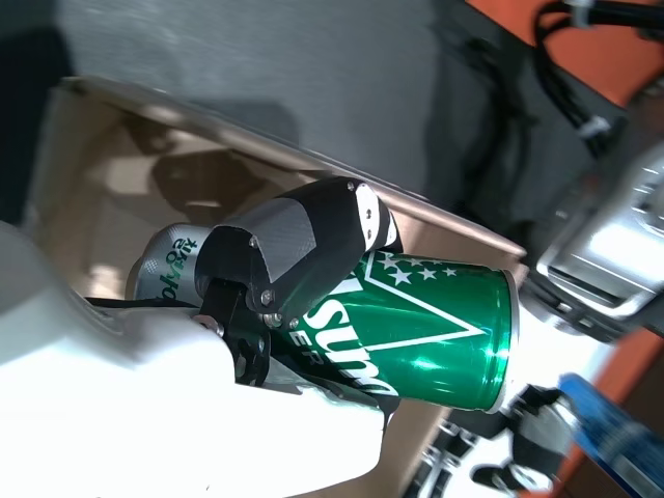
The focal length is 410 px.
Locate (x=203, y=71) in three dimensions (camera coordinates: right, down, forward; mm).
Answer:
(-67, -92, 206)

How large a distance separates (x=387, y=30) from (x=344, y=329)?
0.184 meters

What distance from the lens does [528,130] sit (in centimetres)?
27.8

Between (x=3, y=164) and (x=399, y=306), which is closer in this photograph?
(x=399, y=306)

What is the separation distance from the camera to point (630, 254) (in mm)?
155

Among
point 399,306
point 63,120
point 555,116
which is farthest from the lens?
point 555,116

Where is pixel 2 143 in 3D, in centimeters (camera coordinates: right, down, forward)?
(-15.8, -5.1, 19.2)

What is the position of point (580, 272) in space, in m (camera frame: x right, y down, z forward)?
(0.103, 0.009, 0.170)

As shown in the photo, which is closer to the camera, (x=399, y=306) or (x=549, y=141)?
(x=399, y=306)

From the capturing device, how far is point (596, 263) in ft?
0.536

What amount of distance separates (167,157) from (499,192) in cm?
21.8

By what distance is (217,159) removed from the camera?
8.45 inches

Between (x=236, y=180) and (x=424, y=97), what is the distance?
0.124m

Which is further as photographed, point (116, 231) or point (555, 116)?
point (555, 116)

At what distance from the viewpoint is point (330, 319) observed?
11.7cm

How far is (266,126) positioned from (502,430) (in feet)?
0.791

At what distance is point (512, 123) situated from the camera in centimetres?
27.3

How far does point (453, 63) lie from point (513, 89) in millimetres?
48

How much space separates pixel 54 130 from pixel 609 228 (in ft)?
0.815

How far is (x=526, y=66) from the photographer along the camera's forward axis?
0.852 feet

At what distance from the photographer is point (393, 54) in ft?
0.760

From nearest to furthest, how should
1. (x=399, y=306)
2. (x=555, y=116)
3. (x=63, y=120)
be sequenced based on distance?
(x=399, y=306) → (x=63, y=120) → (x=555, y=116)

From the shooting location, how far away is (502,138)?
27.4cm
